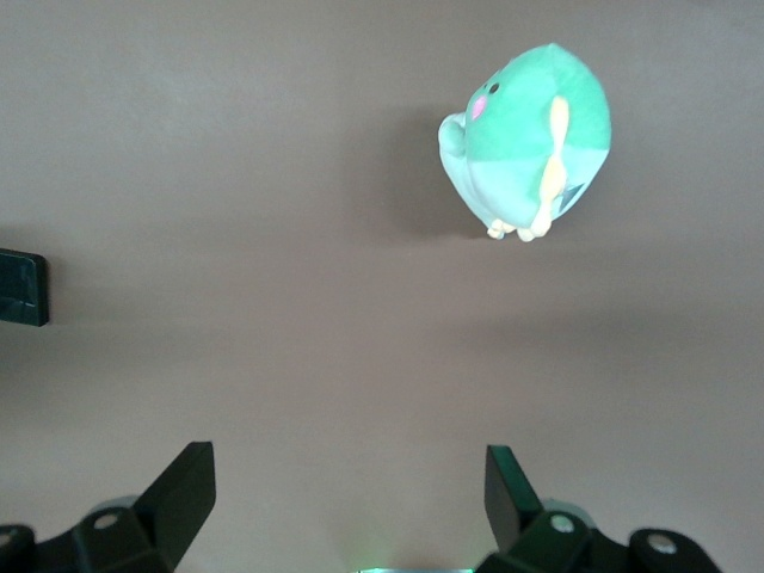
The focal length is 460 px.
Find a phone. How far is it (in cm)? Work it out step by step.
Position in the image: (22, 287)
Edges: (24, 253), (24, 324)
Size in the image = 324 - 253 = 71 px
Physical size ~ 8.3 cm
Depth = focal length * physical size / size in the image = 460 * 8.3 / 71 = 53.8 cm
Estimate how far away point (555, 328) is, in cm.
53.0
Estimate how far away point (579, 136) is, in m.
0.308
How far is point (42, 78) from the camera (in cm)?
47.1
